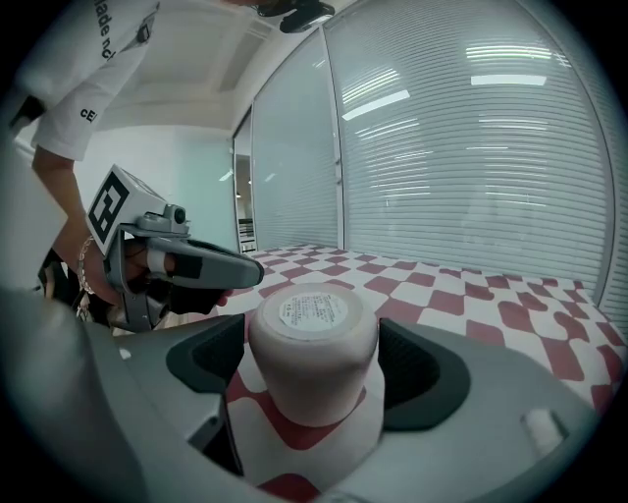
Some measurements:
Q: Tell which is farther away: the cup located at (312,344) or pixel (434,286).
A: pixel (434,286)
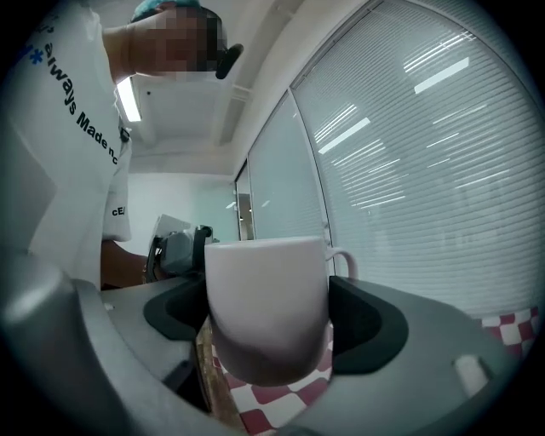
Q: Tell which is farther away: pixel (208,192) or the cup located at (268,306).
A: pixel (208,192)
